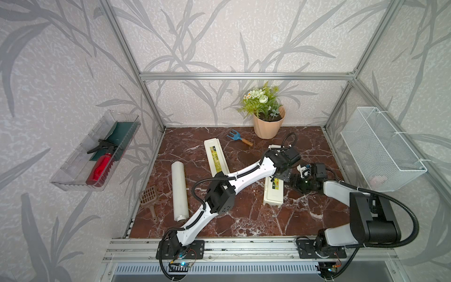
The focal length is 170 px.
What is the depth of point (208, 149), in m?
0.993
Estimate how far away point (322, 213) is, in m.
0.851
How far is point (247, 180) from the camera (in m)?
0.572
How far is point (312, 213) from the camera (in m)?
0.854
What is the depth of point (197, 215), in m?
0.613
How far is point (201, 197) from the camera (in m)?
0.901
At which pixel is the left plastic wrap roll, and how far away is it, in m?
(179, 190), 0.883 m
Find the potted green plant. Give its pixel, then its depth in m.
(269, 119), 1.111 m
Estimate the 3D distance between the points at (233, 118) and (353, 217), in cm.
90.4
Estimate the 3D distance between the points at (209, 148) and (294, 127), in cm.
63.4
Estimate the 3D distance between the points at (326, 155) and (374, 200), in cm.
60.7
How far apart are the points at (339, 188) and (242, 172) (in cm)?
33.2
